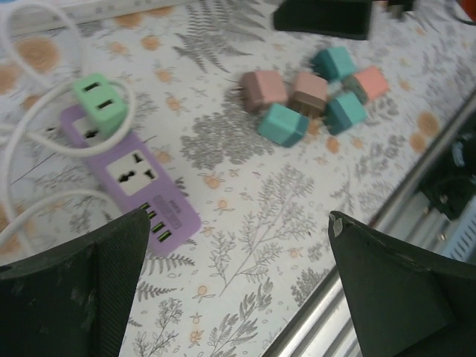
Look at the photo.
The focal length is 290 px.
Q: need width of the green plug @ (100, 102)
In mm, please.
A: About 28 millimetres.
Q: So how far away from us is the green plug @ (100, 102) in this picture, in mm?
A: Somewhere near 222 millimetres.
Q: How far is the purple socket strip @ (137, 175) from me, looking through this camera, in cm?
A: It's 26.4 centimetres away.
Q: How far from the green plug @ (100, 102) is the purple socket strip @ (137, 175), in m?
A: Just about 0.071 metres.
